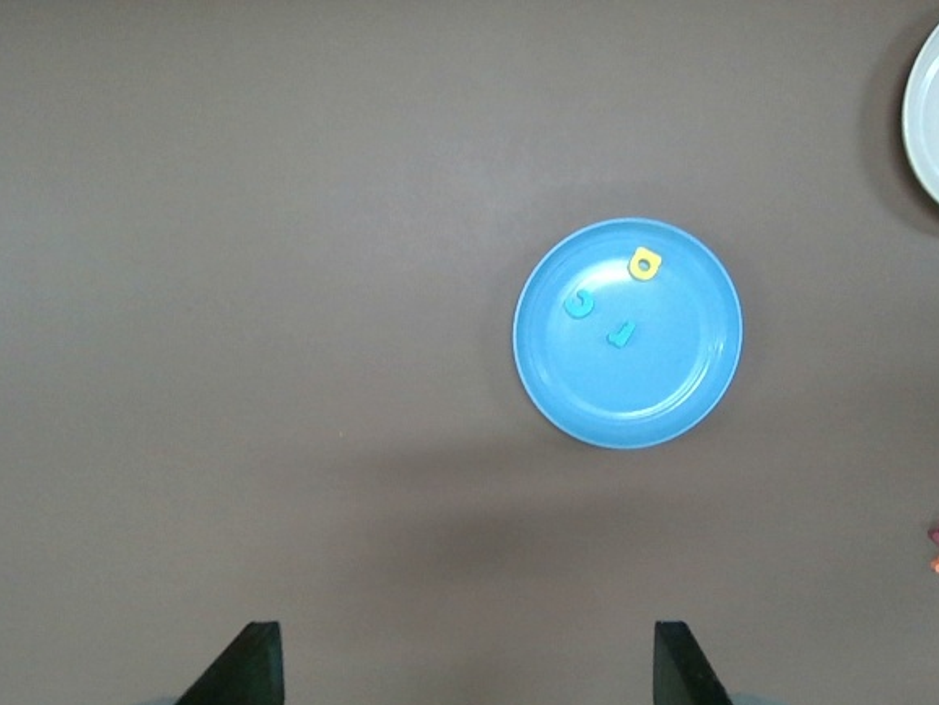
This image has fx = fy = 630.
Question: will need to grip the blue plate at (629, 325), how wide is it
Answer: approximately 19.6 cm

